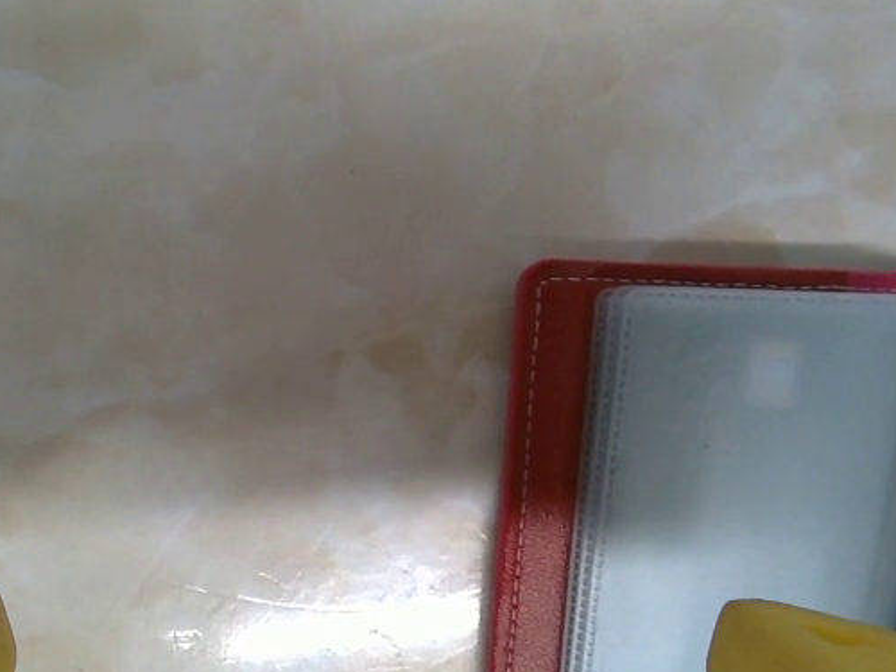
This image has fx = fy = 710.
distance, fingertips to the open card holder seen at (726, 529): 3 inches
